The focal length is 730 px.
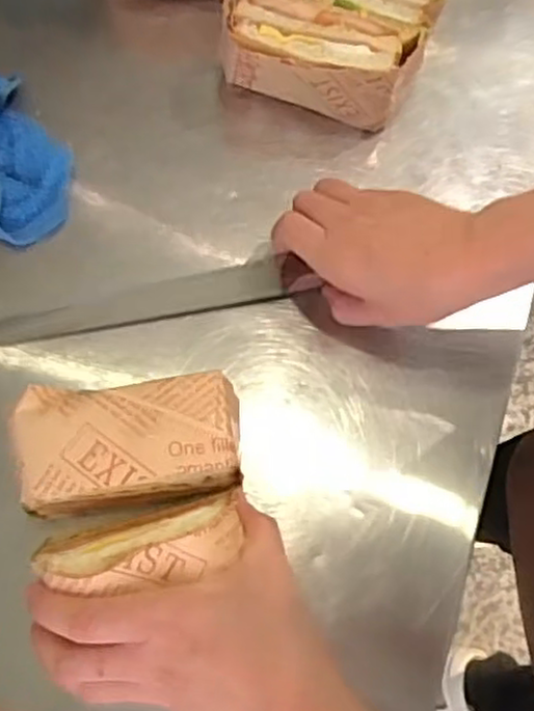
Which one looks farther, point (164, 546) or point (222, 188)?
point (222, 188)

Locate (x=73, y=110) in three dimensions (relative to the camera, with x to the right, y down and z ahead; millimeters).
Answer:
(-146, -184, 542)

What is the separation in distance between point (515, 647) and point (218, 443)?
1.001 m

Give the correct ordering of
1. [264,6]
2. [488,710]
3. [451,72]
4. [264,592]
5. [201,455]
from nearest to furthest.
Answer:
[264,592] < [201,455] < [264,6] < [451,72] < [488,710]

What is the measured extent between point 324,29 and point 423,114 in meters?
0.100

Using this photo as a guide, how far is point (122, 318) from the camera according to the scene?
0.487m

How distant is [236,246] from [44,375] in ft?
0.519

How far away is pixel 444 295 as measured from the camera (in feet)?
1.355

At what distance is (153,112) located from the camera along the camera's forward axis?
0.544 meters

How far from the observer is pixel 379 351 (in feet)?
1.606

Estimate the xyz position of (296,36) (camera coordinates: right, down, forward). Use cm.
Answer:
(1.9, -21.3, 48.9)

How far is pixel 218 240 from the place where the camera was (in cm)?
51.2

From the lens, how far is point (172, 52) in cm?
56.9

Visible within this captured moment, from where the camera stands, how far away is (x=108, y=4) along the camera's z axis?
23.12 inches

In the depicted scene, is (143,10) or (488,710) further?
(488,710)

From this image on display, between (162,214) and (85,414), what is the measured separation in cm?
18.3

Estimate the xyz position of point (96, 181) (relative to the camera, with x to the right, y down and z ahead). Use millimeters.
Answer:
(-124, -126, 521)

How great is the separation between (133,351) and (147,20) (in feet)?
0.930

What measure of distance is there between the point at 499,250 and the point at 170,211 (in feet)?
0.768

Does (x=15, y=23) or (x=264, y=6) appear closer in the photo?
(x=264, y=6)

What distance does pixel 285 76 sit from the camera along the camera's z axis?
0.500 metres

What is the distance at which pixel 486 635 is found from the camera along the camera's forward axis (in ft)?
4.007

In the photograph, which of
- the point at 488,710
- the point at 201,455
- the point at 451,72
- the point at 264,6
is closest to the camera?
the point at 201,455
